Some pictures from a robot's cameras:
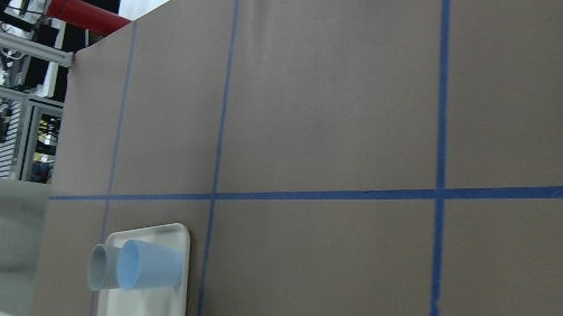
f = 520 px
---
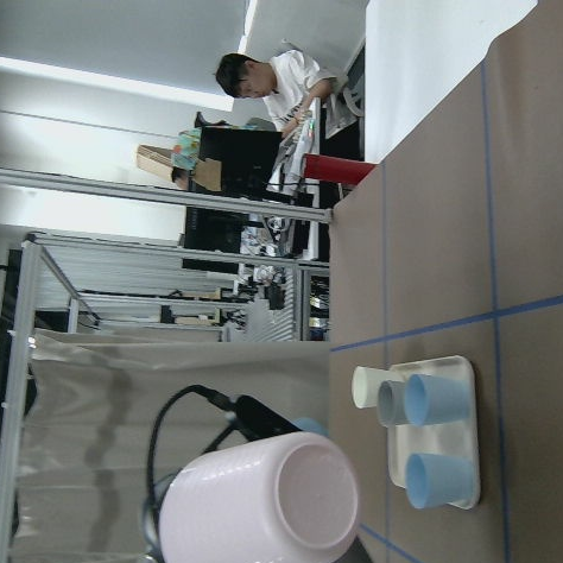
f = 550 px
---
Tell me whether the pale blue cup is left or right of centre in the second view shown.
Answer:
Right.
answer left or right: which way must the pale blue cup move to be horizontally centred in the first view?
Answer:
Right.
